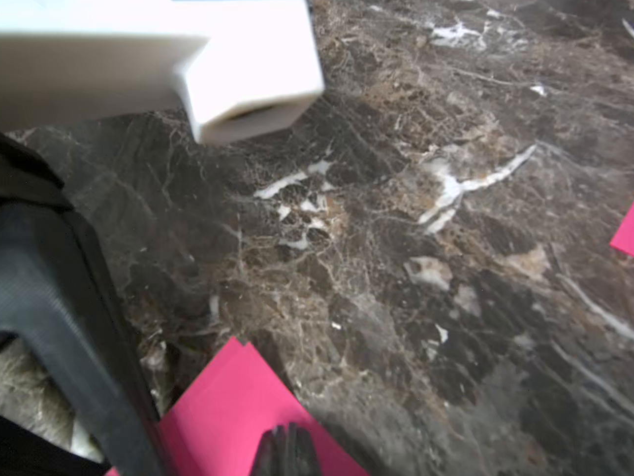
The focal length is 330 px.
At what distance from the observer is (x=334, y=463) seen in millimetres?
93

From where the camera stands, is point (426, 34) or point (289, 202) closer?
point (289, 202)

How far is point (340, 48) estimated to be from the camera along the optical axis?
0.703ft

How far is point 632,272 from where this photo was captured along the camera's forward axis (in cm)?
13.3

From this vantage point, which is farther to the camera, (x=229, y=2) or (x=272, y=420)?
(x=272, y=420)

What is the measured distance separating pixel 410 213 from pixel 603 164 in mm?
88

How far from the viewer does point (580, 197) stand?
15.1 cm

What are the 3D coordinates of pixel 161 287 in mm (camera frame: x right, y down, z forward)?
(-63, 19, 126)

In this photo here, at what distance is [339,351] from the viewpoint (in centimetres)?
11.5

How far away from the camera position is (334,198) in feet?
0.494

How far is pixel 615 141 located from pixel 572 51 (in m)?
0.068

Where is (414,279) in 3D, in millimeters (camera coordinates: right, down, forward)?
(36, 15, 130)

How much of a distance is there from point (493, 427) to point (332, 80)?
172 millimetres

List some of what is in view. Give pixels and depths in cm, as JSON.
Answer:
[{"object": "paper", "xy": [237, 409], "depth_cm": 9.0}]

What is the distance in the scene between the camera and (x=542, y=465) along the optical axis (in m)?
0.100

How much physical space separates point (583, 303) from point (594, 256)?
0.068 ft

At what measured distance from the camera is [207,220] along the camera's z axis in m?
0.144

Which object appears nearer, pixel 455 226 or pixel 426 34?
pixel 455 226
